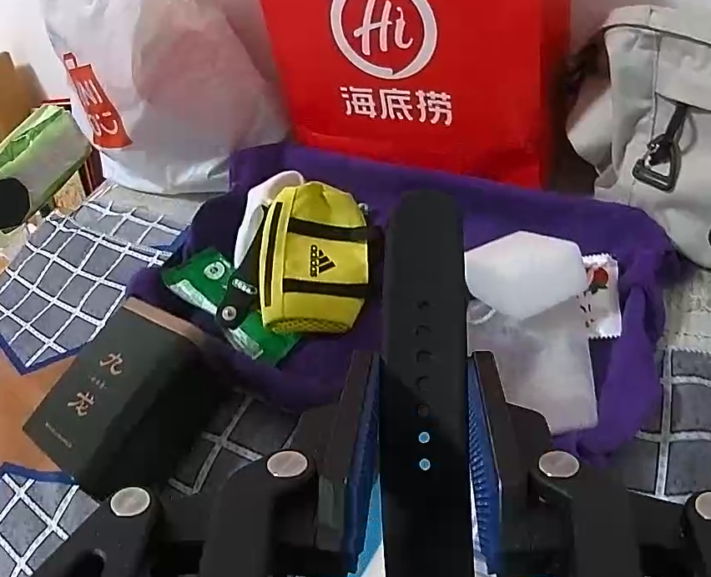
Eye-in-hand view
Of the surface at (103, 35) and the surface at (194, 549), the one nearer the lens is the surface at (194, 549).
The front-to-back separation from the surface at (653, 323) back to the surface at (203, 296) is 10.2 cm.
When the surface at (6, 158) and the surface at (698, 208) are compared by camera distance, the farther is the surface at (698, 208).
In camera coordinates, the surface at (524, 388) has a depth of 27.5 cm.
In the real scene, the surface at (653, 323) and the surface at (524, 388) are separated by 9.0 cm, point to point.
